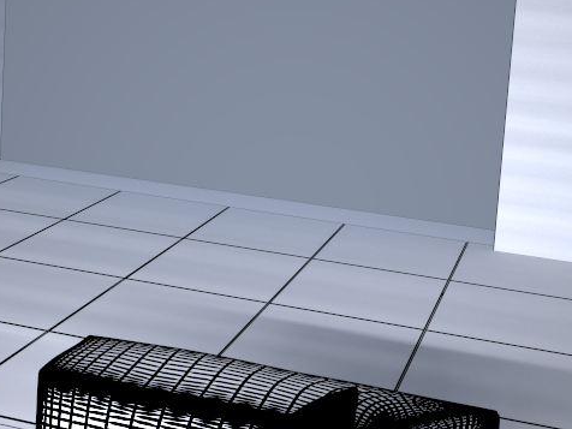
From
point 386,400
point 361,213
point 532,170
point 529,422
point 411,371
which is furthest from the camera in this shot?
point 361,213

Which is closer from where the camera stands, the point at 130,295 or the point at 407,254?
the point at 130,295

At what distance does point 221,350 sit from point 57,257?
112cm

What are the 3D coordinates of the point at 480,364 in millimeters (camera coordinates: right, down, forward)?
(661, 502, 3729)

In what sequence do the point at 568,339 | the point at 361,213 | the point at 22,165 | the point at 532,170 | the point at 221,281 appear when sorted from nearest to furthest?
the point at 568,339, the point at 221,281, the point at 532,170, the point at 361,213, the point at 22,165

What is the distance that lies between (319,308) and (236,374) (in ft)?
6.52

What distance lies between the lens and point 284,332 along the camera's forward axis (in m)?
3.89

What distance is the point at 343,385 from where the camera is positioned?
2.17 m

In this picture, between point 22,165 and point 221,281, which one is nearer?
point 221,281

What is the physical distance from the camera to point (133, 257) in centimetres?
457

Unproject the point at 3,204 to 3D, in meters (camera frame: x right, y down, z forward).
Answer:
(-1.37, -0.05, 5.20)

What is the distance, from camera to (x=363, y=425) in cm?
201

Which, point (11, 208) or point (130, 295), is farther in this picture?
point (11, 208)

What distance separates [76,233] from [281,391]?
114 inches

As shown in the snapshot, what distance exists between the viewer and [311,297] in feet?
14.0

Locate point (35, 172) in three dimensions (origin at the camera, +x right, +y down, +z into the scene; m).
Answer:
(-1.38, -0.23, 5.86)

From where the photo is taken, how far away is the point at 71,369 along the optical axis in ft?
7.10

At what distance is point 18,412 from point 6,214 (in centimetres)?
203

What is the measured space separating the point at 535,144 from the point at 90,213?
6.96ft

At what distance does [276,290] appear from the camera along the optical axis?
14.1 ft

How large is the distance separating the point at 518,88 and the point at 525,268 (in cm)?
80

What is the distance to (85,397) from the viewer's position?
2.13 meters

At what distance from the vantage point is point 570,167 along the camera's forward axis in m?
4.81
